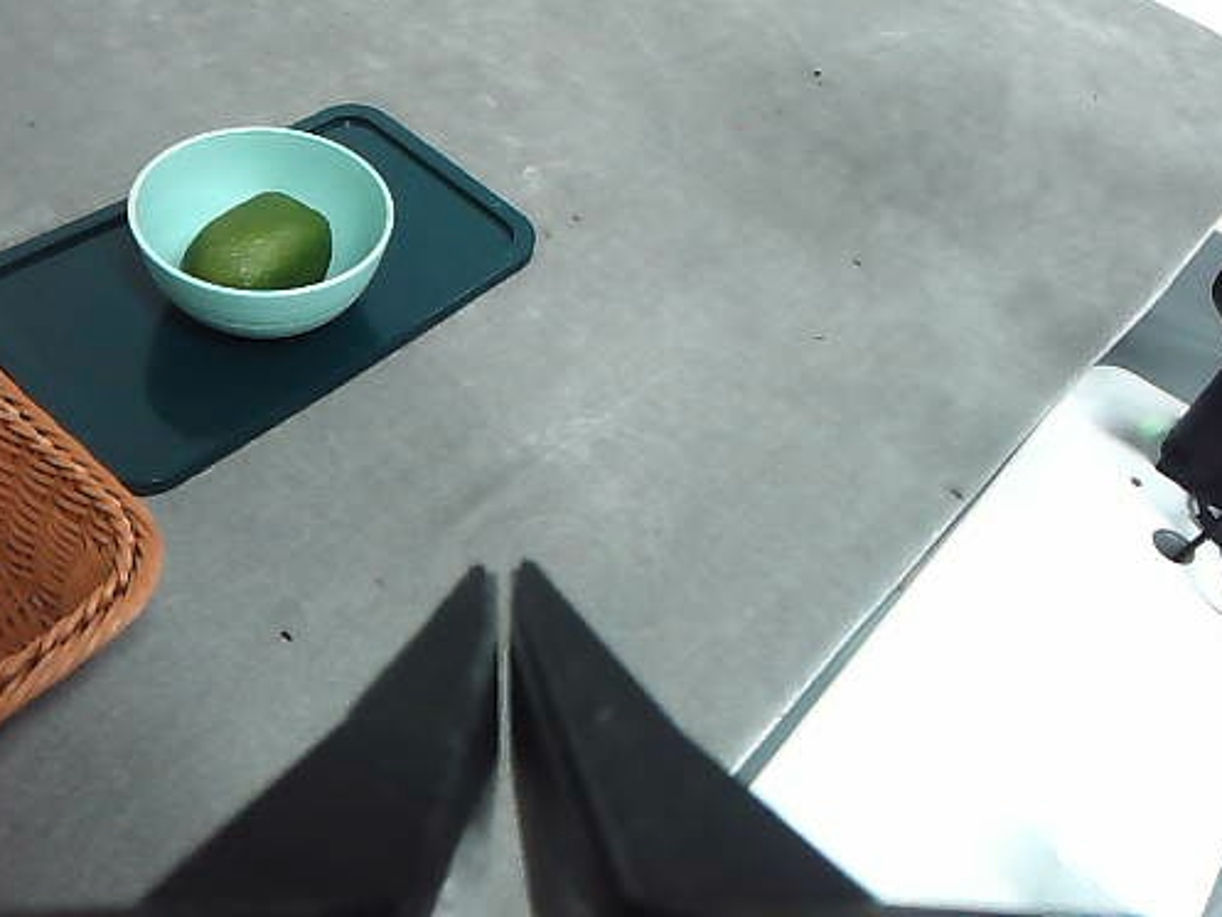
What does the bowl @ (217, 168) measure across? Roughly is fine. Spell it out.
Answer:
one hundred sixteen millimetres
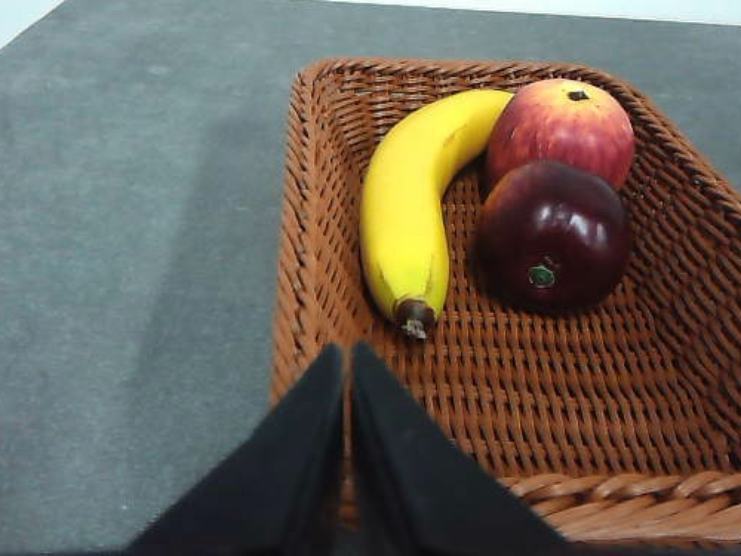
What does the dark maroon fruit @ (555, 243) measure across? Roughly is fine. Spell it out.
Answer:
sixty millimetres
